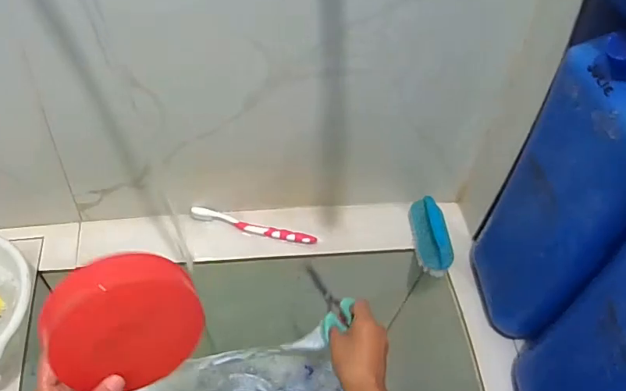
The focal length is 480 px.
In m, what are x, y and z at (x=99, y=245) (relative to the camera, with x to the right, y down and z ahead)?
(-0.294, 0.066, 0.617)

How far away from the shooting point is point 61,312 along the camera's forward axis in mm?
286

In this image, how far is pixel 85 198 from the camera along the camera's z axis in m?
0.62

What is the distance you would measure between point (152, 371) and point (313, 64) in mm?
373

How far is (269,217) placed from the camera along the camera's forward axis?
0.69 metres

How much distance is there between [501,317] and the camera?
24.02 inches

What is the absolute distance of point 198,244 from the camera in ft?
2.12

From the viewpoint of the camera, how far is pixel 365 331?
52.3cm

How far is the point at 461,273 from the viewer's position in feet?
2.24

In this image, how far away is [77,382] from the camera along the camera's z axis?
299 mm

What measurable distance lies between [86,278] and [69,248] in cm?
36.7

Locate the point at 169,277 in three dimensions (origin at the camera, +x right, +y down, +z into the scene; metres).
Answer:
(-0.101, 0.058, 0.329)

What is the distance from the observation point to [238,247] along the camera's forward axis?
0.65 m

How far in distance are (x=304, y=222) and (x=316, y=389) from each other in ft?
1.27

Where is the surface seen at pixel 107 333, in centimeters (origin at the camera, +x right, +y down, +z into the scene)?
(-14.1, 9.6, 30.3)
